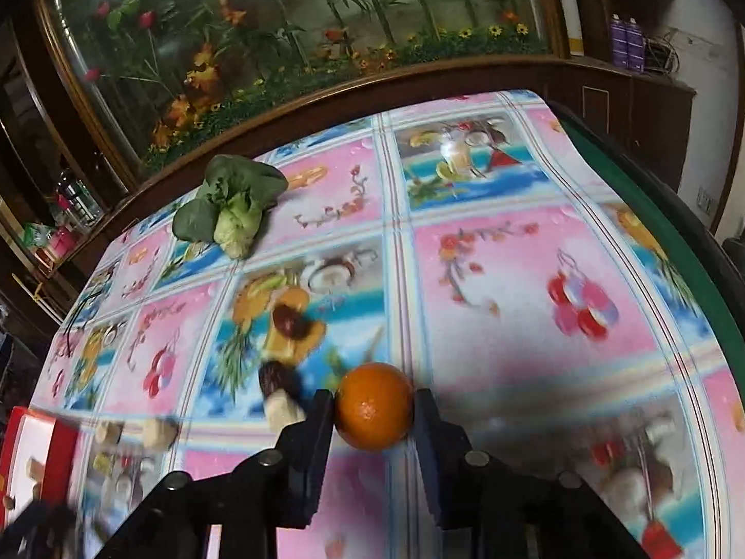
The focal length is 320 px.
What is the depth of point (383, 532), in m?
0.106
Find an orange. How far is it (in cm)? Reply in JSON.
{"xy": [372, 402], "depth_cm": 10.7}
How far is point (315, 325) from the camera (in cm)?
18.5
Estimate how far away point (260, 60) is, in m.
0.764
